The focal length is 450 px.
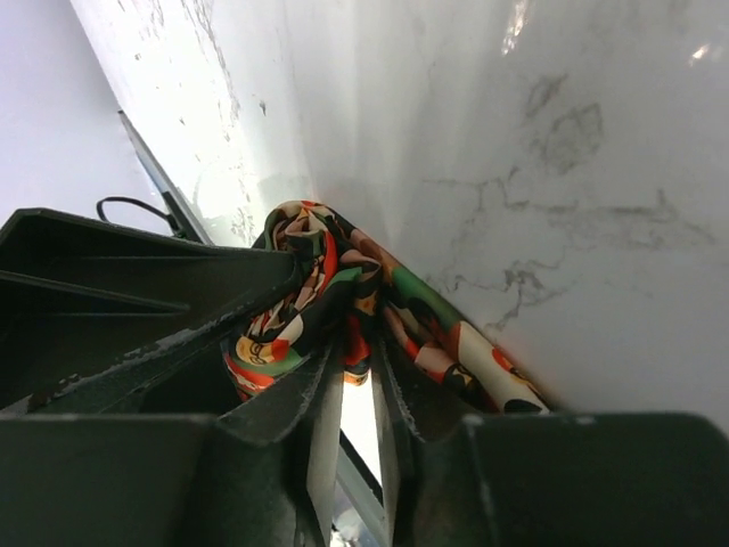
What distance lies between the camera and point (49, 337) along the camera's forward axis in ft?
0.384

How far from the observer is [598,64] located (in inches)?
2.07

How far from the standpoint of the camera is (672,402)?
6.6 cm

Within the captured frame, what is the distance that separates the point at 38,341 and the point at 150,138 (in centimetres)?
42.9

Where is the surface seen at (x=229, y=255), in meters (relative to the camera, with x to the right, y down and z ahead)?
(-0.041, -0.006, 0.138)

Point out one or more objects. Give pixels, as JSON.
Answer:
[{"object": "tie", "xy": [432, 325]}]

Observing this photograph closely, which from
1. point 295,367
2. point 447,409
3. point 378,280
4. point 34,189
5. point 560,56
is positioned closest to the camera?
point 560,56

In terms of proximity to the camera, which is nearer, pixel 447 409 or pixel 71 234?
pixel 447 409

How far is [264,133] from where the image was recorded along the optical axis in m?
0.164

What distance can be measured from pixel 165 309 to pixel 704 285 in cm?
11.8

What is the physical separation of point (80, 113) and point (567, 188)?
771mm

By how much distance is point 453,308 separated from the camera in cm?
10.7

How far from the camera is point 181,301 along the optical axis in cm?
12.6

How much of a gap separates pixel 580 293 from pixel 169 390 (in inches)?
5.27

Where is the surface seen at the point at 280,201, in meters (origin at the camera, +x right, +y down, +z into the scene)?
(-0.034, -0.031, 0.185)

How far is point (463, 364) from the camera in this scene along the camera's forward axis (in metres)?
0.103

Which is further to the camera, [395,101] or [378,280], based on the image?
[378,280]

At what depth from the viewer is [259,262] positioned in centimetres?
13.7
